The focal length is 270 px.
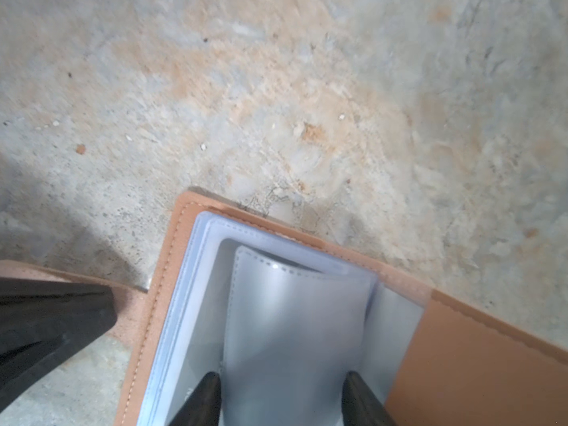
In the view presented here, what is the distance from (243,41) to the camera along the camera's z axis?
10.3 centimetres

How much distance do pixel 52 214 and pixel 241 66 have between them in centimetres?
9.1

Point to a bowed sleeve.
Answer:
(293, 320)

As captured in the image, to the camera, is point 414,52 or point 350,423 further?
point 414,52

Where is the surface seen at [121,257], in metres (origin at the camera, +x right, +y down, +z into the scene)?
(-0.065, 0.017, 0.106)

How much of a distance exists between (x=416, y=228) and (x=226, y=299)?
0.261ft

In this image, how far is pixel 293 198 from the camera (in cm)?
10.6

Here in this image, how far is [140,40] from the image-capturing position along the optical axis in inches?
4.02

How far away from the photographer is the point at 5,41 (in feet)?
0.332

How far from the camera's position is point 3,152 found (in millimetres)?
103

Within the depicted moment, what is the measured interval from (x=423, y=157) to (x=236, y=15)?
8.6cm

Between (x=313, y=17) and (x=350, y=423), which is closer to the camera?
(x=350, y=423)

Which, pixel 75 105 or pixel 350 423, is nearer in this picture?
pixel 350 423

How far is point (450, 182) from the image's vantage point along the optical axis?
107 millimetres

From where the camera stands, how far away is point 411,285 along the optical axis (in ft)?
0.356

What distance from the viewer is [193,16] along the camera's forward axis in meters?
0.102

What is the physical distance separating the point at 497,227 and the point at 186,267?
0.407 ft

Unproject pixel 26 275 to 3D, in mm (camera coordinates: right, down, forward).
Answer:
(-98, 22, 98)
